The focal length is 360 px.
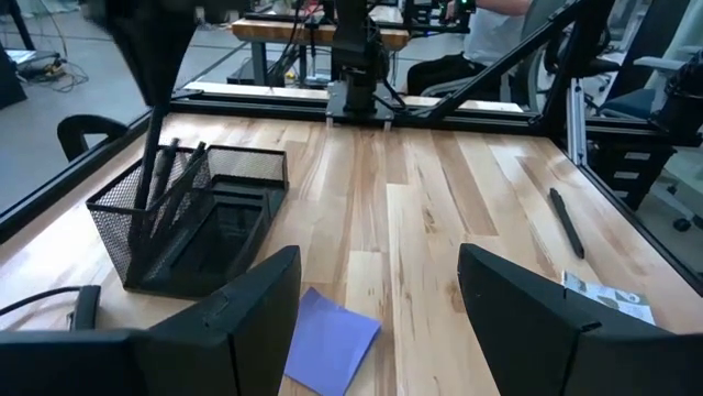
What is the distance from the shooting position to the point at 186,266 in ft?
1.12

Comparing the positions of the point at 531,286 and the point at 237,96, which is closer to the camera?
the point at 531,286

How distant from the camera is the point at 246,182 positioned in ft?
1.62

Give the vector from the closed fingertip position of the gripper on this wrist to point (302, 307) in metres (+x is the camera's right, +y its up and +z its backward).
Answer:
(-0.058, -0.081, -0.224)

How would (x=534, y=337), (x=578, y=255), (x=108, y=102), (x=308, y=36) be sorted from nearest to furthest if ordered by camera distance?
(x=534, y=337) → (x=578, y=255) → (x=308, y=36) → (x=108, y=102)

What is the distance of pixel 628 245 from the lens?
42.6 cm

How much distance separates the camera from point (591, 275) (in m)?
0.38

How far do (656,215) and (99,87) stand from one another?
4289 mm

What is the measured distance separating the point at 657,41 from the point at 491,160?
9.566ft

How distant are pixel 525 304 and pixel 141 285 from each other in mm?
356

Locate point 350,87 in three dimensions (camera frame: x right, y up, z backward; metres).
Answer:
(-0.005, 0.210, -0.657)

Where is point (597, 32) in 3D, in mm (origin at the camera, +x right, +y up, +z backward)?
(389, 269, -562)

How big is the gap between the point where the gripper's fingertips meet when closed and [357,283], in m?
0.26

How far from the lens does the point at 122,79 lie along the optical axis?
332.8 cm

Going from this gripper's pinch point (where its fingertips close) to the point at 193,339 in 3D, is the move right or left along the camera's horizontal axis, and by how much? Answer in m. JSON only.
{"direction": "left", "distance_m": 0.036}

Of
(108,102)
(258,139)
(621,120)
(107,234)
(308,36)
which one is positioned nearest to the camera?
(107,234)

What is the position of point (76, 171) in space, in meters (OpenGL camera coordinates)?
(-0.373, 0.040, -0.473)

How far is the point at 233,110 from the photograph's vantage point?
686 millimetres

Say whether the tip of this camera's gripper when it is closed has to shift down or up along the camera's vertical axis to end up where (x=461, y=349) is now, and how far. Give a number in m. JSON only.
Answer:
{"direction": "down", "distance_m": 0.109}

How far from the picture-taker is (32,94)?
2965 millimetres

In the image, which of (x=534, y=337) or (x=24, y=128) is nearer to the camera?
(x=534, y=337)

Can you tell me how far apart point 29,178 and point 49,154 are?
0.944 ft

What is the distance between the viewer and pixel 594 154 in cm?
67.6

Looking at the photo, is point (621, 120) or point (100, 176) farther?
point (621, 120)

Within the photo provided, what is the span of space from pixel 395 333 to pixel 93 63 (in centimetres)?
464.9

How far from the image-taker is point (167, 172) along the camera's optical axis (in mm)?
348

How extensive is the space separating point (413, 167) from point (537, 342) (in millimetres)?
495
